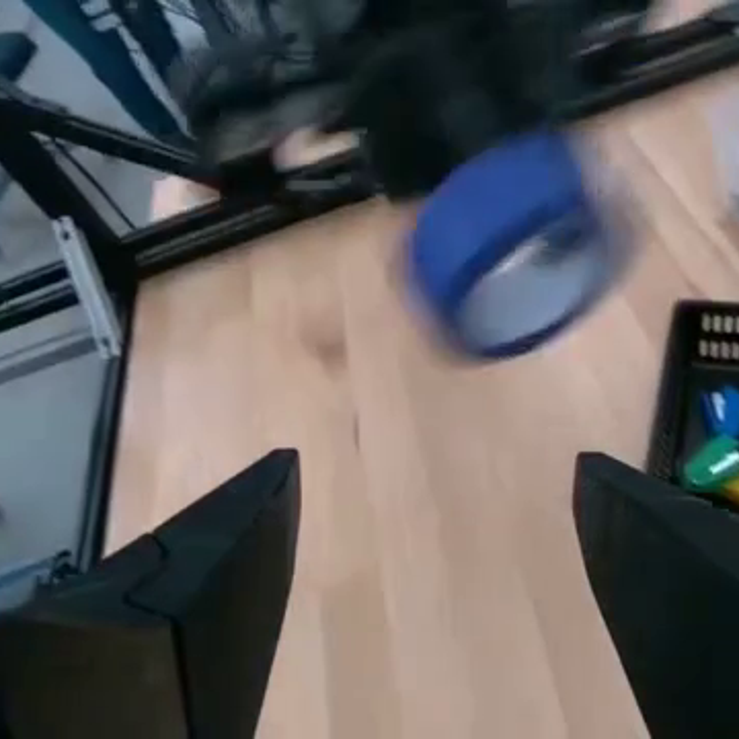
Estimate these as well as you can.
**For the black basket at x=737, y=341, what's the left/right correction for the gripper, in centimeters? Format: JSON Positive means right.**
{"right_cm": 23.4}

**What planar move lines the claw up with the blue tape roll at x=510, y=249, no forward motion, in centimeters? Format: JSON Positive means right and down.**
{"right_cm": 2.2, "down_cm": -2.4}

**How far does the hand have to reach forward to get level with the blue tape roll at x=510, y=249, in centimeters? Format: JSON**
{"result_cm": 7.6}

